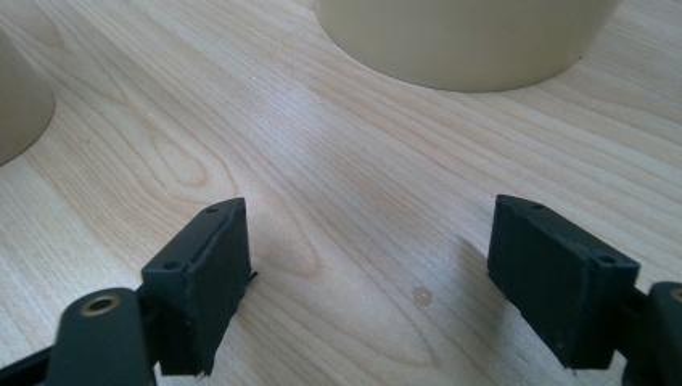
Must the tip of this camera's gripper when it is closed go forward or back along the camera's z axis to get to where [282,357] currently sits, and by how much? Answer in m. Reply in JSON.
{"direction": "back", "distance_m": 0.020}

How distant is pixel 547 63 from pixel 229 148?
12.5 centimetres

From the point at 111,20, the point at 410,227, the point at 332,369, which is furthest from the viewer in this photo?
the point at 111,20

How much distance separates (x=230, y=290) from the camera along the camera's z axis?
2.91 inches

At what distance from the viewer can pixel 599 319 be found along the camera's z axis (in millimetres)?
63

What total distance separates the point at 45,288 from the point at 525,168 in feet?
0.51

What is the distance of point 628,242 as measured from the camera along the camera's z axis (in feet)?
0.35

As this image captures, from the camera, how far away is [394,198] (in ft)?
0.38

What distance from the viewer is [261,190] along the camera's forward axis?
4.62 inches

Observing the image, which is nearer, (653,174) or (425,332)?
(425,332)

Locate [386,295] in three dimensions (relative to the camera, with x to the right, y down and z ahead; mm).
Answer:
(13, 29, 100)

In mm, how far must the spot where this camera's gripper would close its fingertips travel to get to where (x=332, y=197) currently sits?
13

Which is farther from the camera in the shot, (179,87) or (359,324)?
(179,87)

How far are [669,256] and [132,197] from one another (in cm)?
17.1

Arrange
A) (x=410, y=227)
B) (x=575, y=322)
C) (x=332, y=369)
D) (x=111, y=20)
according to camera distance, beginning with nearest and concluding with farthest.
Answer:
(x=575, y=322)
(x=332, y=369)
(x=410, y=227)
(x=111, y=20)

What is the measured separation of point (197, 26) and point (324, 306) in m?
0.14

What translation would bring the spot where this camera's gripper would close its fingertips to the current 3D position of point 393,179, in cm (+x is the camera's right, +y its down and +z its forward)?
(0.9, -1.1, 0.7)

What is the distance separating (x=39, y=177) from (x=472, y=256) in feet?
0.48

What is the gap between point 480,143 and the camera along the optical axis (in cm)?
12.7

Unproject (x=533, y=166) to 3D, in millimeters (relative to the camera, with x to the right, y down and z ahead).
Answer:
(68, -9, 122)

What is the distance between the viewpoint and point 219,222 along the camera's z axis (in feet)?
0.24

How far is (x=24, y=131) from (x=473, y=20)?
0.16 metres

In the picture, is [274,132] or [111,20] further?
[111,20]

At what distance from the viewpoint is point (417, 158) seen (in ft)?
0.41

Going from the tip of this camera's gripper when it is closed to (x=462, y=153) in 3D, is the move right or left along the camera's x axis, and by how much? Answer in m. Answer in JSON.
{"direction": "right", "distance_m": 0.035}

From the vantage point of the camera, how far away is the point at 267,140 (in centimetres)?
12.8

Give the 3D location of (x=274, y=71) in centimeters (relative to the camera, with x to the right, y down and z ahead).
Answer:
(-2.8, -5.1, 14.7)
